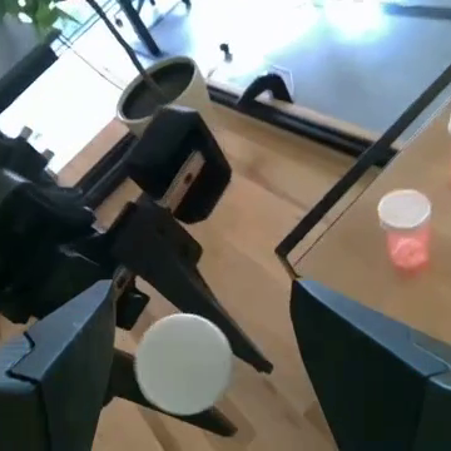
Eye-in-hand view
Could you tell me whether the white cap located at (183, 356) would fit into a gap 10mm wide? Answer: no
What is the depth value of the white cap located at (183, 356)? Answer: ~10.0cm
